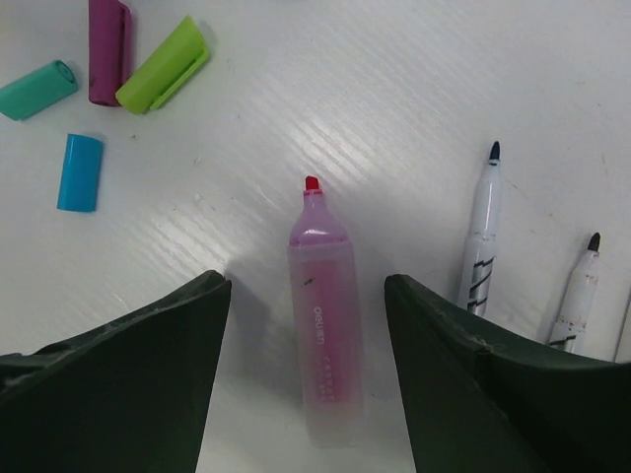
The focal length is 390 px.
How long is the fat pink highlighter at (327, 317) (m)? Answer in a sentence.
Measured end to end, the fat pink highlighter at (327, 317) is approximately 0.109 m.

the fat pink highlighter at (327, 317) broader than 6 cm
No

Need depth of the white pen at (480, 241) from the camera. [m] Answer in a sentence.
From the lens, the white pen at (480, 241) is about 0.142 m away.

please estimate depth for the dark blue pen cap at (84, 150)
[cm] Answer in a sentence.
From the lens, the dark blue pen cap at (84, 150) is about 15.1 cm away.

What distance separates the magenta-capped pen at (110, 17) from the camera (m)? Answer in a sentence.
The magenta-capped pen at (110, 17) lies at roughly 0.145 m from the camera.

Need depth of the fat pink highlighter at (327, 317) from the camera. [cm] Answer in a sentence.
Seen from the camera, the fat pink highlighter at (327, 317) lies at a depth of 14.2 cm.

